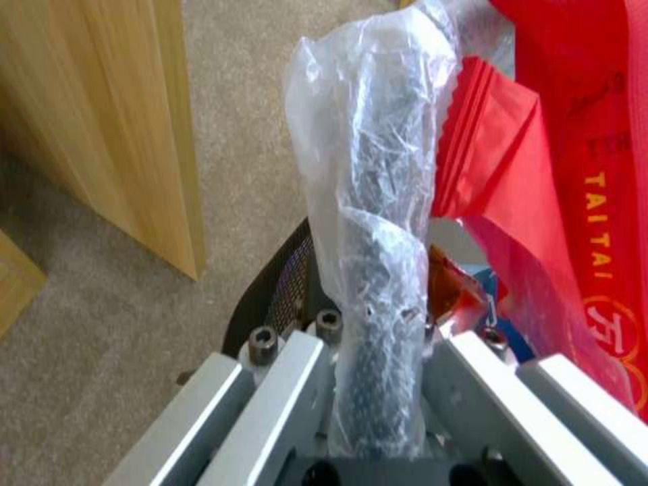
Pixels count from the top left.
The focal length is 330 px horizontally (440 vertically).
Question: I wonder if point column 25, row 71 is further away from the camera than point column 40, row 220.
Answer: No

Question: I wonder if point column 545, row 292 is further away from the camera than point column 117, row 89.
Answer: No

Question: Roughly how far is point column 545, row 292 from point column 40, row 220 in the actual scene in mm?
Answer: 566 mm

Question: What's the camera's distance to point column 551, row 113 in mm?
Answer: 120 mm

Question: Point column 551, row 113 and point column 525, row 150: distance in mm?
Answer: 13 mm

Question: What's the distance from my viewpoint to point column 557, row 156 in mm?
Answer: 120 mm

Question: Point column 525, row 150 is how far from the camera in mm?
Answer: 122 mm

